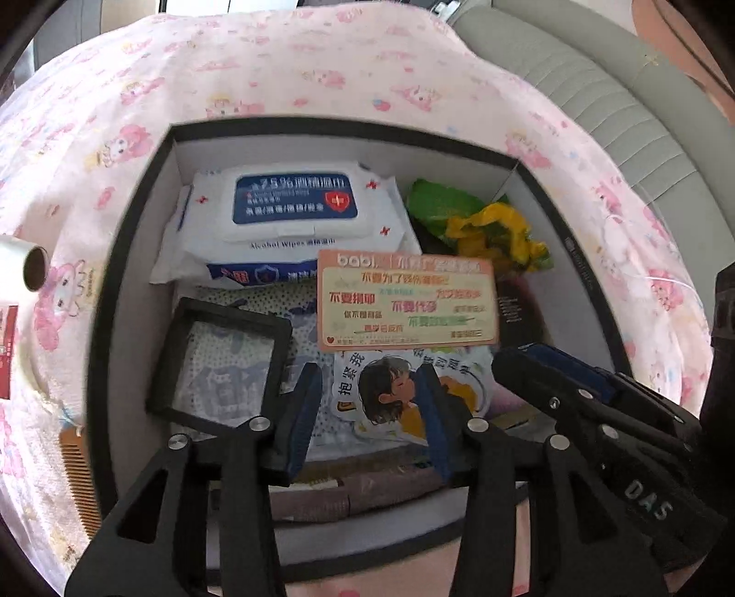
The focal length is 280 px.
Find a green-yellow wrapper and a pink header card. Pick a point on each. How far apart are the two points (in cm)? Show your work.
Green-yellow wrapper: at (483, 225), depth ≈ 17.1 cm
Pink header card: at (407, 301), depth ≈ 15.6 cm
Offset across the image ≈ 7.4 cm
Depth offset = 17.1 - 15.6 = 1.5 cm
Distance = √(offset across the image² + depth offset²) = √(7.4² + 1.5²) = 7.6 cm
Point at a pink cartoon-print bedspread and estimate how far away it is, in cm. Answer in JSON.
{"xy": [321, 60], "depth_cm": 40.9}
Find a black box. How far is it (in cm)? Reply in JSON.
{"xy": [137, 193], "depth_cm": 10.3}
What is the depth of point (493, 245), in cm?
16.8
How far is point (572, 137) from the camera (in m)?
0.409
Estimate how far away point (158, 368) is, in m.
0.119
